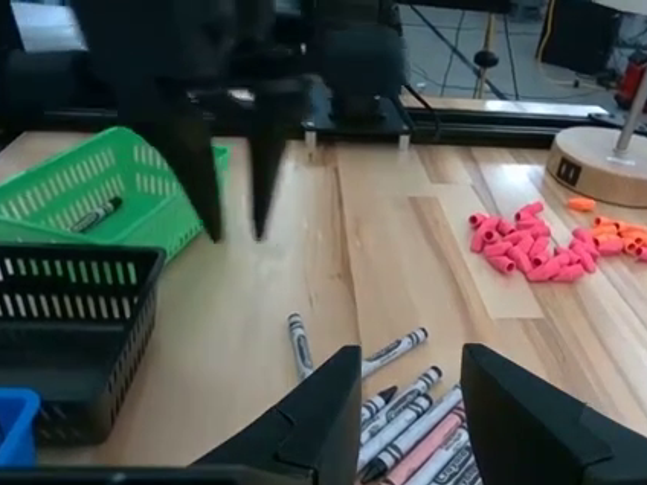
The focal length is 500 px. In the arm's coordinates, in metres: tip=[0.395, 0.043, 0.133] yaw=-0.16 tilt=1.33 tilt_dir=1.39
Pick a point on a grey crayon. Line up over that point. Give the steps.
Grey crayon: at (298, 328)
Spot straight below the gripper: below the picture
Gap right in the picture: about -0.047 m
Gap up in the picture: about 0.163 m
Picture right, in the arm's axes = (cos(yaw), sin(yaw)) = (cos(-0.16), sin(-0.16)) = (0.987, -0.159)
Picture up, in the arm's axes = (-sin(yaw), cos(yaw)) = (0.159, 0.987)
Move = gap right * picture right + gap up * picture up = -0.047 * (0.987, -0.159) + 0.163 * (0.159, 0.987) = (-0.020, 0.168) m
New position = tip + move = (0.395, 0.043) + (-0.020, 0.168) = (0.375, 0.211) m
Length of the move = sqrt((-0.020)^2 + 0.168^2) = 0.169 m
Lined up already (within 0.02 m)? 0.169 >= 0.02, so no
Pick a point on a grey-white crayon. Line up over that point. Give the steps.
Grey-white crayon: at (412, 340)
Spot straight below the gripper: below the picture
Gap right in the picture: about 0.026 m
Gap up in the picture: about 0.157 m
Picture right, in the arm's axes = (cos(yaw), sin(yaw)) = (cos(-0.16), sin(-0.16)) = (0.987, -0.159)
Picture up, in the arm's axes = (-sin(yaw), cos(yaw)) = (0.159, 0.987)
Move = gap right * picture right + gap up * picture up = 0.026 * (0.987, -0.159) + 0.157 * (0.159, 0.987) = (0.051, 0.151) m
New position = tip + move = (0.395, 0.043) + (0.051, 0.151) = (0.446, 0.194) m
Length of the move = sqrt(0.051^2 + 0.151^2) = 0.159 m
Lined up already (within 0.02 m)? 0.159 >= 0.02, so no
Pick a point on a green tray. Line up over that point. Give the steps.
Green tray: at (26, 212)
Spot straight below the gripper: below the picture
Gap right in the picture: about -0.244 m
Gap up in the picture: about 0.227 m
Picture right, in the arm's axes = (cos(yaw), sin(yaw)) = (cos(-0.16), sin(-0.16)) = (0.987, -0.159)
Picture up, in the arm's axes = (-sin(yaw), cos(yaw)) = (0.159, 0.987)
Move = gap right * picture right + gap up * picture up = -0.244 * (0.987, -0.159) + 0.227 * (0.159, 0.987) = (-0.205, 0.263) m
New position = tip + move = (0.395, 0.043) + (-0.205, 0.263) = (0.190, 0.306) m
Length of the move = sqrt((-0.205)^2 + 0.263^2) = 0.333 m
Lined up already (within 0.02 m)? 0.333 >= 0.02, so no
